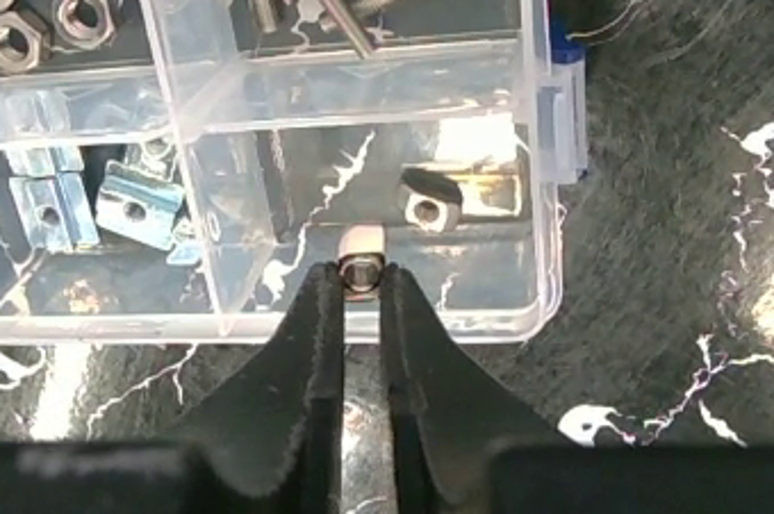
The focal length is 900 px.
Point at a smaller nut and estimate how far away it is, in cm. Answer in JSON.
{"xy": [17, 35], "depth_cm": 20.3}
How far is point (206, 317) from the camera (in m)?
0.19
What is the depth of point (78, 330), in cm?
19.2
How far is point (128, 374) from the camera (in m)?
0.24
